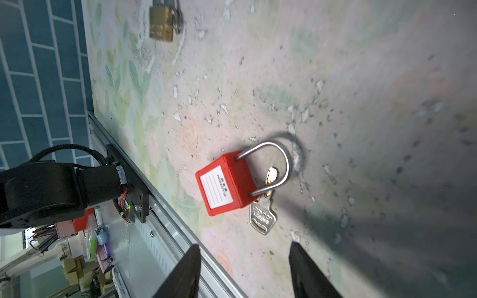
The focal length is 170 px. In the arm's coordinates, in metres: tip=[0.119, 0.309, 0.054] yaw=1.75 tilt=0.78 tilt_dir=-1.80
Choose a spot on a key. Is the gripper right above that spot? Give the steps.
Key: pixel (262, 215)
Where the gripper would land: (277, 220)
Error right in the picture ≈ -0.013 m
Error up in the picture ≈ -0.001 m
Picture right, in the arm's axes = (cos(yaw), sin(yaw)) = (cos(1.75), sin(1.75)) = (-0.178, 0.984)
Picture up, in the arm's axes = (-sin(yaw), cos(yaw)) = (-0.984, -0.178)
Move = error right * picture right + error up * picture up = -0.013 * (-0.178, 0.984) + (-0.001) * (-0.984, -0.178) = (0.003, -0.013) m
New position = tip + move = (0.119, 0.309) + (0.003, -0.013) = (0.122, 0.296) m
Distance to move = sqrt(0.003^2 + (-0.013)^2) = 0.013 m
Lined up (within 0.02 m)? 0.013 < 0.02, so yes
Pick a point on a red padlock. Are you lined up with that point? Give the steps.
Red padlock: pixel (229, 190)
Where the gripper would land: (277, 220)
Error right in the picture ≈ -0.029 m
Error up in the picture ≈ 0.020 m
Picture right, in the arm's axes = (cos(yaw), sin(yaw)) = (cos(1.75), sin(1.75)) = (-0.178, 0.984)
Picture up, in the arm's axes = (-sin(yaw), cos(yaw)) = (-0.984, -0.178)
Move = error right * picture right + error up * picture up = -0.029 * (-0.178, 0.984) + 0.020 * (-0.984, -0.178) = (-0.015, -0.032) m
New position = tip + move = (0.119, 0.309) + (-0.015, -0.032) = (0.104, 0.277) m
Distance to move = sqrt((-0.015)^2 + (-0.032)^2) = 0.035 m
Lined up (within 0.02 m)? 0.035 >= 0.02, so no
